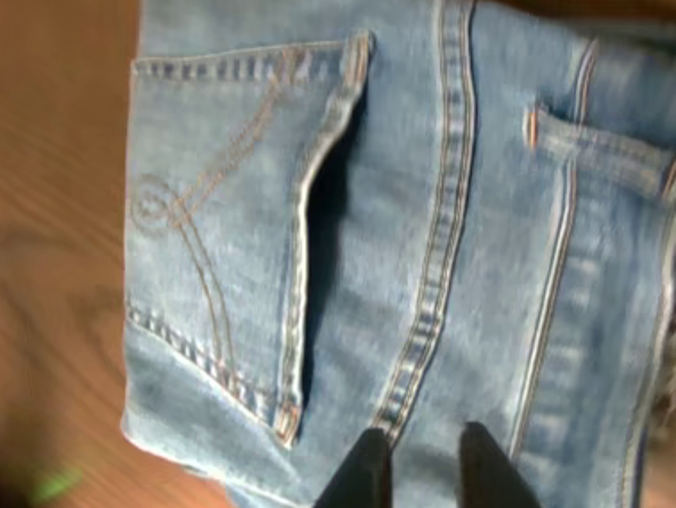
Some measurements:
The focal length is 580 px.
**Question:** Distance, please: fingertips to the jeans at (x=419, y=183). Measure in cm.
**Answer:** Looks like 11.6 centimeters.

